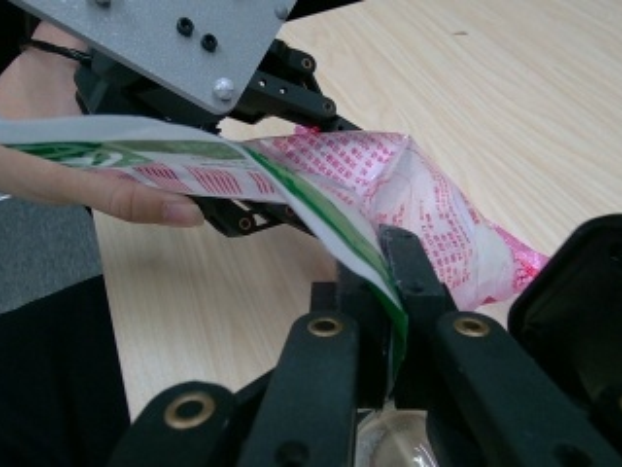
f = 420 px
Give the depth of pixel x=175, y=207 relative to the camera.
17.9 centimeters
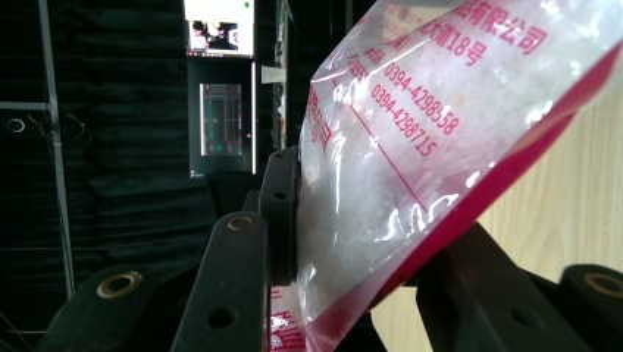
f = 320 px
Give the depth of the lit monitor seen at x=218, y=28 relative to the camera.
157.7 centimeters
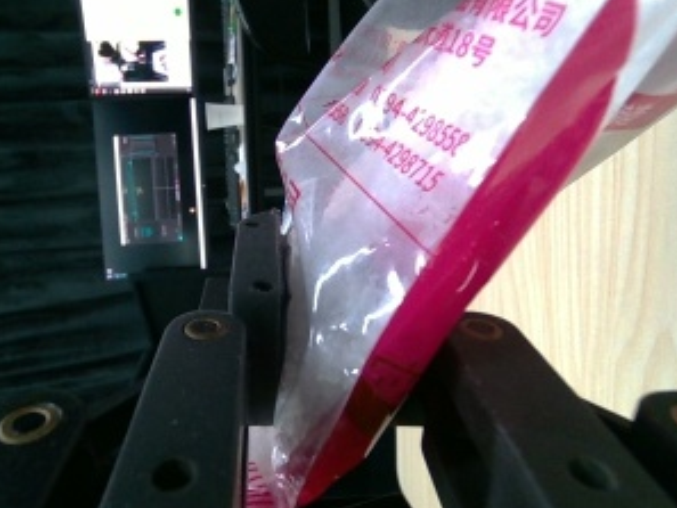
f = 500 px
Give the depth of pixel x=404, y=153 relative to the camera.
7.9 centimeters
